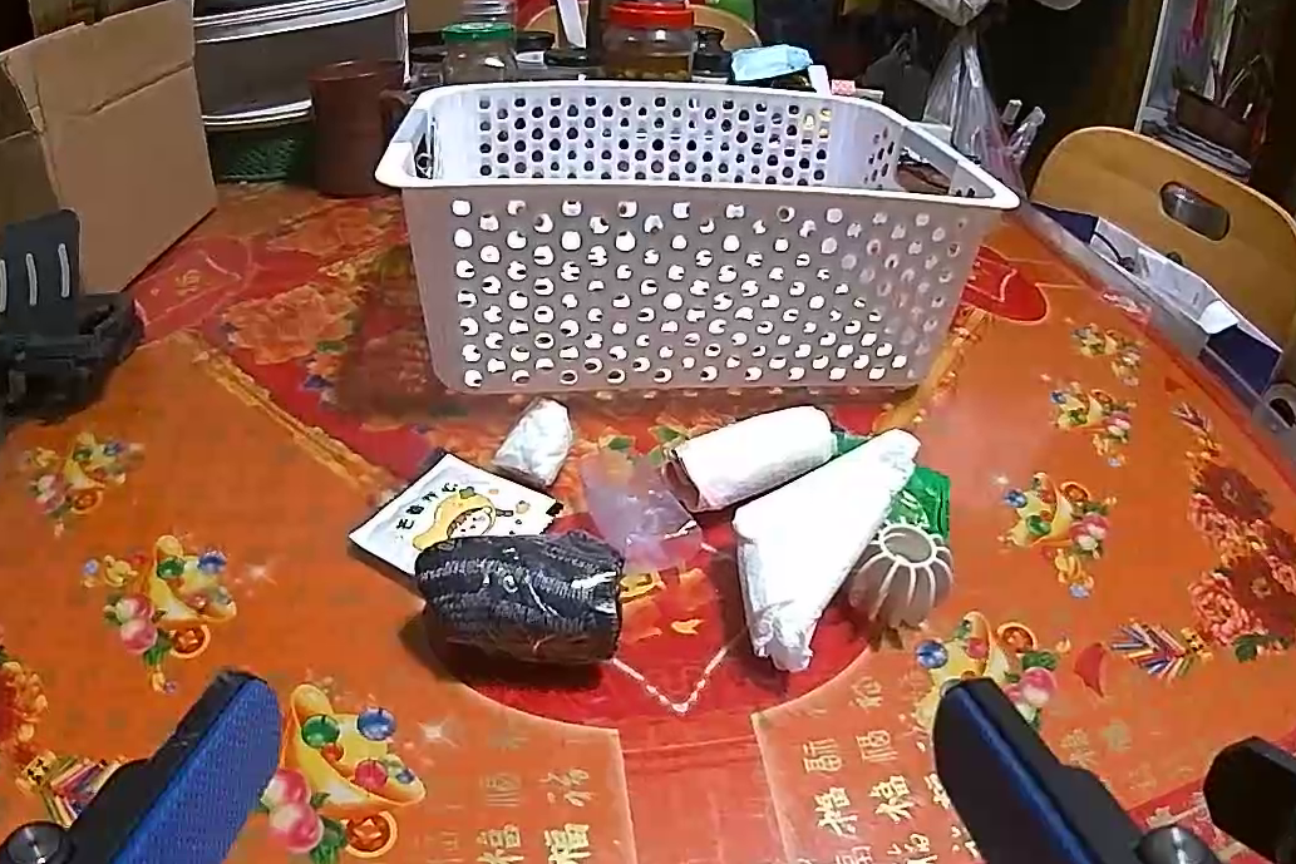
The span of the dark rolled cloth at pixel (523,595) from edge to edge is 50 millimetres.
Between the small white roll at pixel (536,440) and the ribbed white ball at pixel (902,559), the distance is 181 millimetres.
A ruler laid along the dark rolled cloth at pixel (523,595) would read about 76 millimetres.
Of the small white roll at pixel (536,440) and the dark rolled cloth at pixel (523,595), the more distant from the viewpoint is the small white roll.
Of the cardboard box at pixel (78,131) and the white perforated basket at pixel (693,256), the one nearer the lens is the white perforated basket.
Of the ribbed white ball at pixel (902,559) and the round table at pixel (128,469), the camera is farther from the round table.
